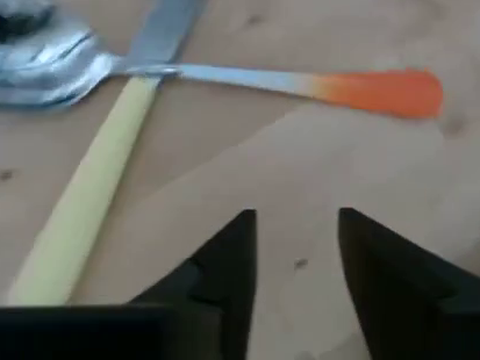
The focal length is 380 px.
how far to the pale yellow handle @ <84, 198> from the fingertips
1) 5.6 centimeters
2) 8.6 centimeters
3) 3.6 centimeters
2
